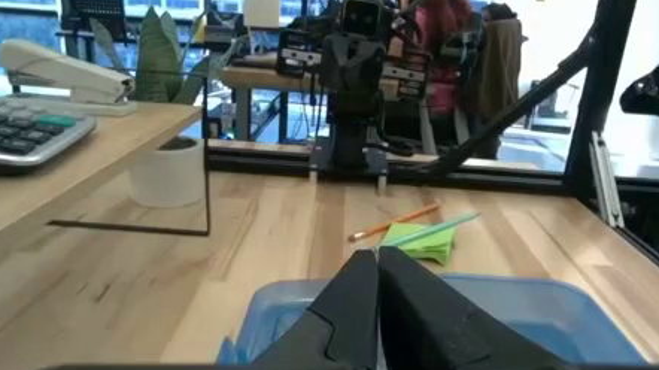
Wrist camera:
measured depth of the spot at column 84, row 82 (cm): 43.4
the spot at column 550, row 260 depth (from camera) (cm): 56.6
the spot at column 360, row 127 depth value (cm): 76.1
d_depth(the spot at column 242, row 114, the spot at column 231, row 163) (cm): 131.5
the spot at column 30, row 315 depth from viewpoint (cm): 39.5
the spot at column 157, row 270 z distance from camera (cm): 48.0
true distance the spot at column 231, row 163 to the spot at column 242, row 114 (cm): 136.0
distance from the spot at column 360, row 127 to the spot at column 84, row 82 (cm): 42.3
